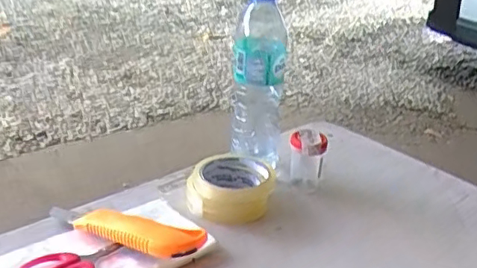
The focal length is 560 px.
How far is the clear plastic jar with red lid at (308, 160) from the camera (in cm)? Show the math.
Opposite edges: (312, 128), (297, 187)
Real size ≈ 7.4 cm
Apparent size = √((312 - 297)² + (187 - 128)²) = 61 px
Depth = focal length × real size / apparent size = 560 × 7.4 / 61 = 67.9 cm
